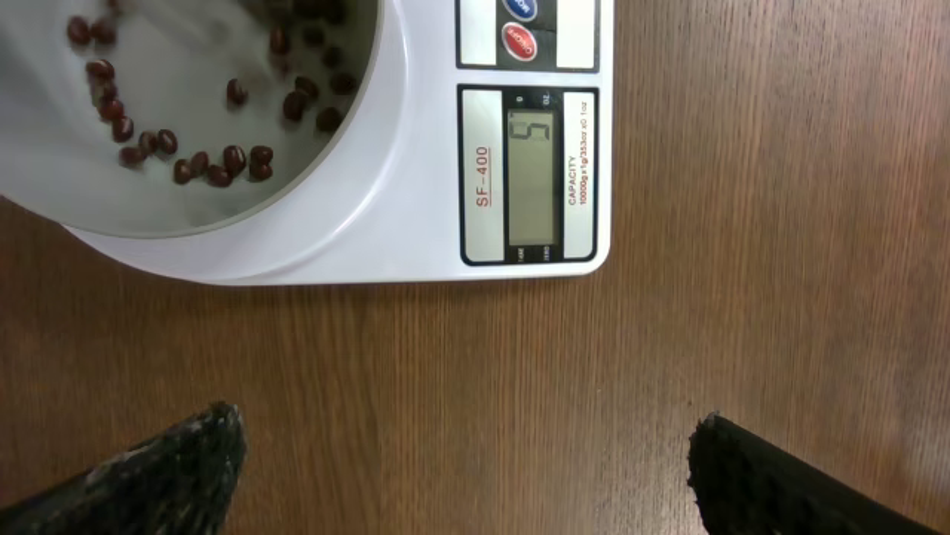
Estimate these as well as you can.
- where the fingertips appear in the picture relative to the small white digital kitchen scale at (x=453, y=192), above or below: below
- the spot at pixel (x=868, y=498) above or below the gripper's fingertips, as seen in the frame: below
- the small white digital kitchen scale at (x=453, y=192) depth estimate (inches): 7.3
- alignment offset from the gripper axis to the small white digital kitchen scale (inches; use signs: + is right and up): -0.3, 0.7
